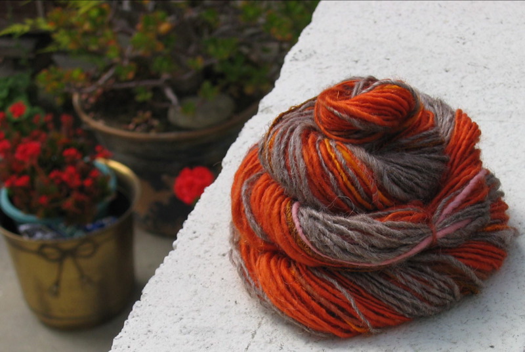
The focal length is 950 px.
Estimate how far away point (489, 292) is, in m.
1.003
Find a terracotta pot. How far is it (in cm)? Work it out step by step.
Pixel: (165, 163)
Edge pixels: (115, 159), (255, 111)
Size in the image = √((255 - 115)² + (159 - 111)²) = 148 px
Actual size ≈ 27.4 cm
Depth = focal length × actual size / size in the image = 950 × 27.4 / 148 = 175.9 cm
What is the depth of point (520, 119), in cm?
116.6
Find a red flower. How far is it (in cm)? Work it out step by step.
Pixel: (192, 183)
Edge pixels: (176, 196), (208, 169)
Size in the image = √((208 - 176)² + (196 - 169)²) = 42 px
Actual size ≈ 6.6 cm
Depth = focal length × actual size / size in the image = 950 × 6.6 / 42 = 149.3 cm
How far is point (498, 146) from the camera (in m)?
1.137
